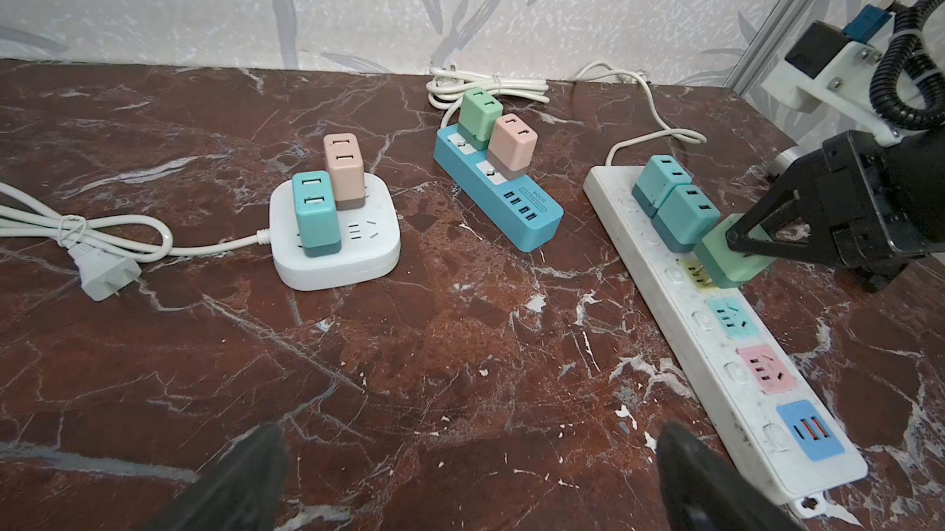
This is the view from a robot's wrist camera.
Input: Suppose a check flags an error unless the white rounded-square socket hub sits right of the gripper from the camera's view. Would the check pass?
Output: no
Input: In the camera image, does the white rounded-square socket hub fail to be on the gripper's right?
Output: yes
